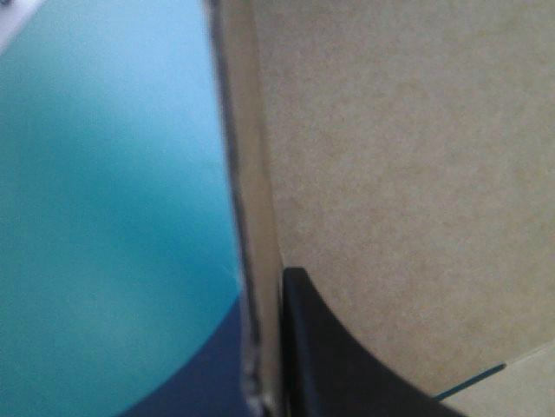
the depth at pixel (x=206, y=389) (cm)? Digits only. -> 6.5
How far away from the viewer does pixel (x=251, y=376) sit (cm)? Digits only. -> 6.9
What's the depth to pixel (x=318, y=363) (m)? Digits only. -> 0.072
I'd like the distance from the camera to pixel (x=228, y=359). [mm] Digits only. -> 74
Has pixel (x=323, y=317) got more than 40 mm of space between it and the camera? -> yep
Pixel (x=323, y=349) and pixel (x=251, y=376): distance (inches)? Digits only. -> 0.6
